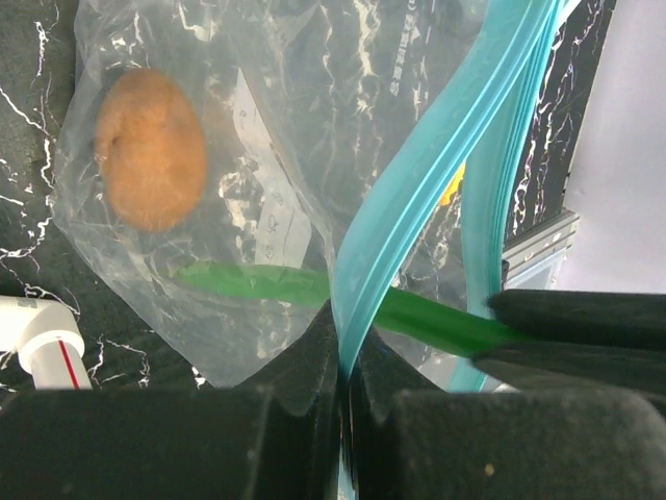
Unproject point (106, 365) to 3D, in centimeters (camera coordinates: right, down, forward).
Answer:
(-17.8, 9.1, 35.9)

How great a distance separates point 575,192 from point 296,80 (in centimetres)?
58.6

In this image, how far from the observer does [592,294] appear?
10.5 centimetres

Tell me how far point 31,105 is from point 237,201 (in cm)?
14.5

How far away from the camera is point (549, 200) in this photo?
68.5cm

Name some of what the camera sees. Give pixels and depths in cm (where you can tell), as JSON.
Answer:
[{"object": "brown-orange fruit", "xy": [150, 148], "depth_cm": 28.6}, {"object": "teal zipper", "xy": [428, 167], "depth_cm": 9.9}, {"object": "long green pod", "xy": [261, 282]}]

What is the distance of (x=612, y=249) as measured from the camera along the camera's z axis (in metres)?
0.73

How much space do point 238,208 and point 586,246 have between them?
25.93 inches

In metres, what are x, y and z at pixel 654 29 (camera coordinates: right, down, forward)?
(0.415, -0.284, 0.560)

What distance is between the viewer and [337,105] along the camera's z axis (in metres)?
0.37

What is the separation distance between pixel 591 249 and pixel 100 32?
776mm

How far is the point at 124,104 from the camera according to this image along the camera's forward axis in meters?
0.27

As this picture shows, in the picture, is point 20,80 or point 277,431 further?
point 20,80

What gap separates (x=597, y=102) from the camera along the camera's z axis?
624 millimetres

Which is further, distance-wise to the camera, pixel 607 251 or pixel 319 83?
pixel 607 251

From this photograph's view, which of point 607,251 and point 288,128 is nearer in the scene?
point 288,128

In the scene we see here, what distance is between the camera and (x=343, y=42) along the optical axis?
35.2 cm

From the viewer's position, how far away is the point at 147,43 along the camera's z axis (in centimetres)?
27.4
